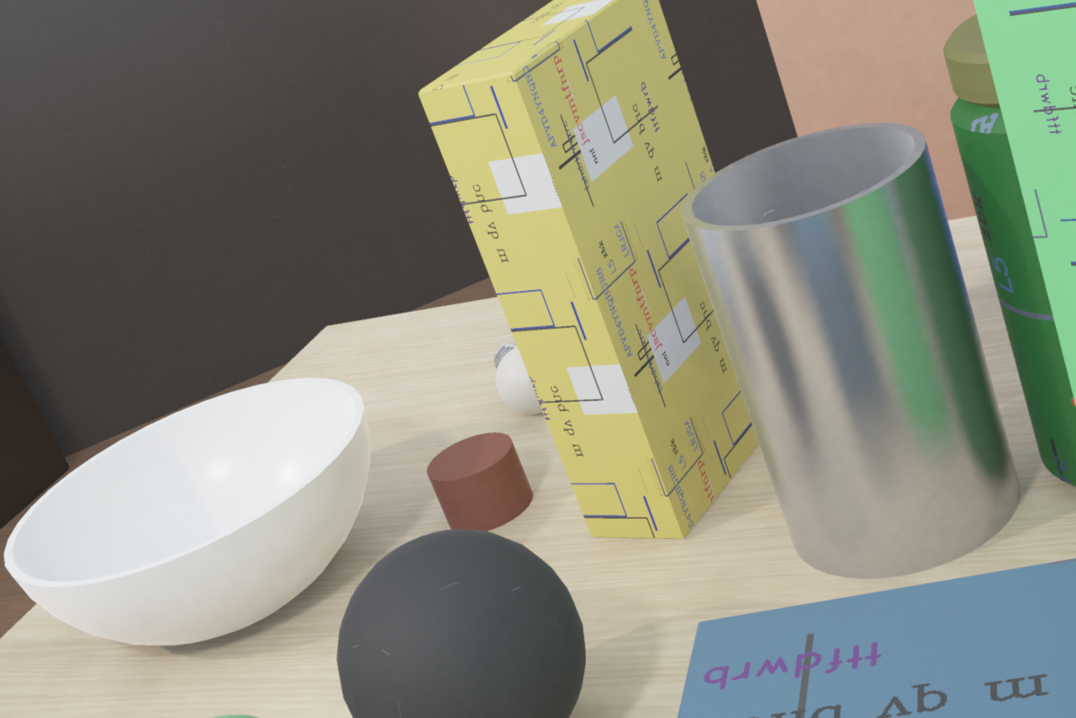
**Please report the distance between the lens and the box seen at column 600, row 254. Measure in m. Just the number.**
0.497

**Identify whichever of the cylinder seen at column 480, row 482 and the point at column 47, row 401 lies farther from the camera.**
point at column 47, row 401

**Which has the lower depth value, the point at column 579, row 651 or the bowl seen at column 193, row 504?**
point at column 579, row 651

**what is distance of the mug seen at column 856, row 349 to the camera
Measure in m. Just the number.**
0.438

**Looking at this photo, is the point at column 188, row 399 farther from the camera than the point at column 774, row 15? (Y/N)**
Y.

